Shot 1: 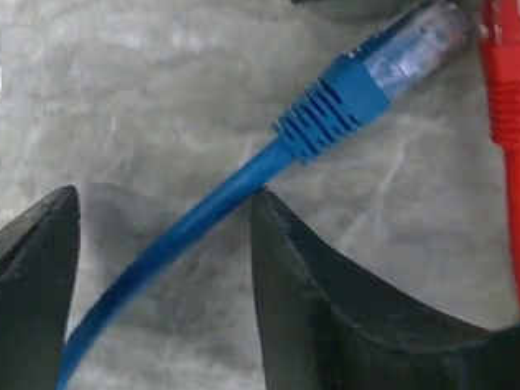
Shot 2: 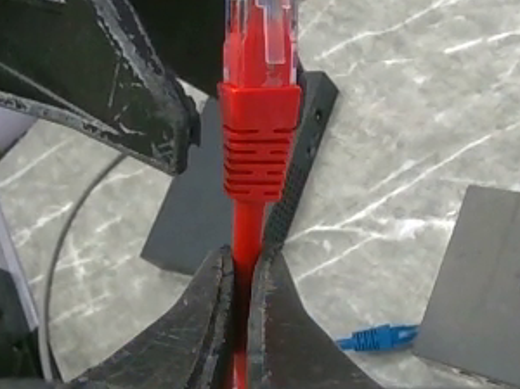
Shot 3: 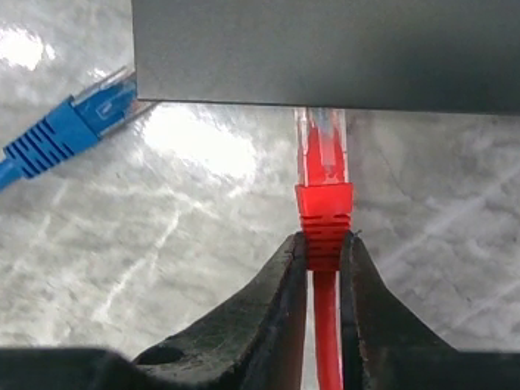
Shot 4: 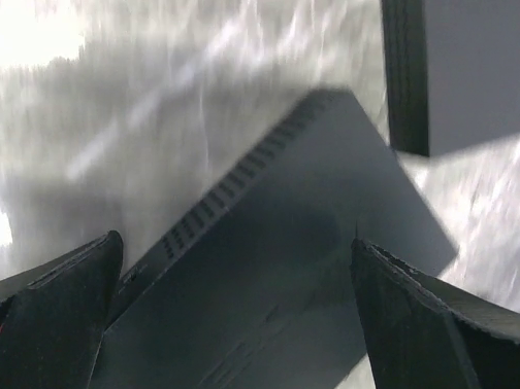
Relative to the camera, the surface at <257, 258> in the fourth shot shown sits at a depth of 5.8 inches.
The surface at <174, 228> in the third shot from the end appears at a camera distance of 19.2 inches.
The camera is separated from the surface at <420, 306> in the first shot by 3.5 inches.
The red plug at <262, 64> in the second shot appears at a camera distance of 4.7 inches.
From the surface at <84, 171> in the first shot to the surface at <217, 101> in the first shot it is 1.4 inches.
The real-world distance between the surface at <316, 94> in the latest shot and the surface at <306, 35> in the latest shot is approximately 0.9 inches.
